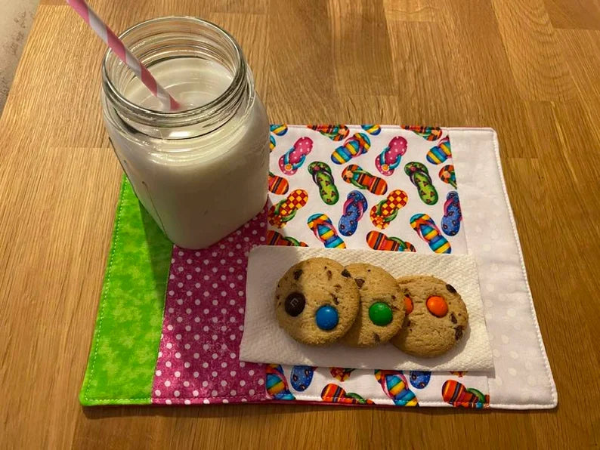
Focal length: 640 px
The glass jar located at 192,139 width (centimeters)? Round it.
8 cm.
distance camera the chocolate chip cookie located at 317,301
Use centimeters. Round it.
36 cm.
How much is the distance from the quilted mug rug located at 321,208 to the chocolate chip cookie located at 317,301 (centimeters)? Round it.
8 cm.
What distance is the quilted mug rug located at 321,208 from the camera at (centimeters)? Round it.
42 cm.
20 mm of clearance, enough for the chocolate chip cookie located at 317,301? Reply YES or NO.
NO.
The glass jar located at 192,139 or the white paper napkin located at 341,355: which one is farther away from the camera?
The white paper napkin.
